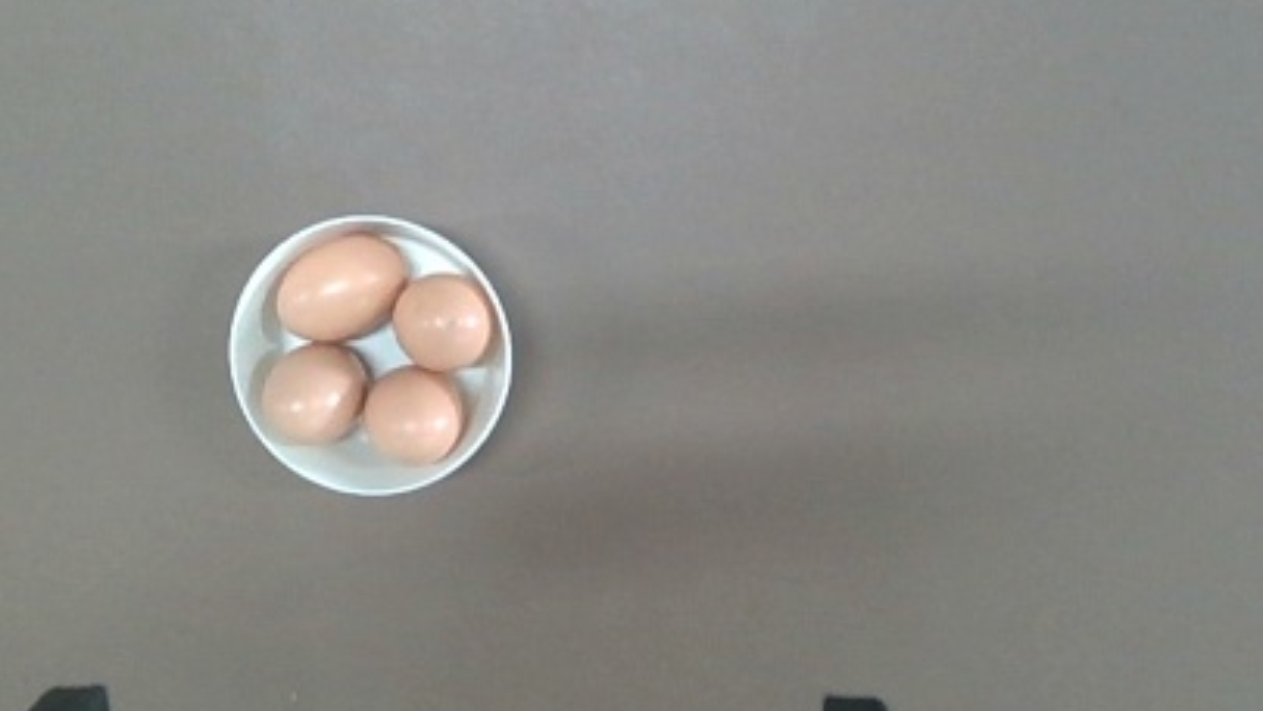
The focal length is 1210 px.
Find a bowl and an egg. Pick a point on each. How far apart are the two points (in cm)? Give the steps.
Bowl: at (344, 466), depth ~ 51.9 cm
Egg: at (338, 294), depth ~ 51.0 cm
Difference in the image plane ~ 7.4 cm
Depth difference = 51.9 - 51.0 = 0.9 cm
Straight-line distance = sqrt(difference in the image plane**2 + depth difference**2) = sqrt(7.4**2 + 0.9**2) = 7.5 cm
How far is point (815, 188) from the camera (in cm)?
53.6
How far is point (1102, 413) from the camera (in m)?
0.545
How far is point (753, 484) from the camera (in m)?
0.556
